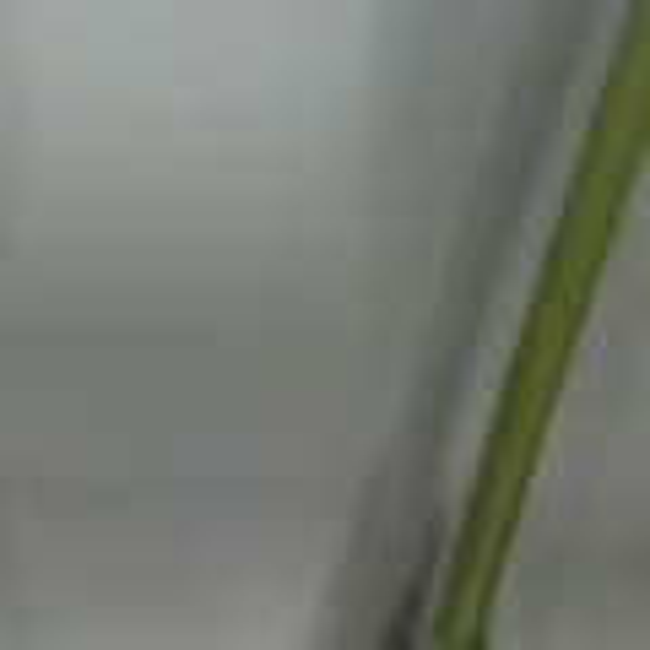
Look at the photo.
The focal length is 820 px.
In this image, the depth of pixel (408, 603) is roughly 9.0 centimetres.
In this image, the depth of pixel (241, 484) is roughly 8.5 centimetres.
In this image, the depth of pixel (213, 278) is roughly 7.6 centimetres.
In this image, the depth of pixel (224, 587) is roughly 8.9 centimetres.
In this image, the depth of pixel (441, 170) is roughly 7.3 centimetres.
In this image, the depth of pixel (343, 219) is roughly 7.4 centimetres.
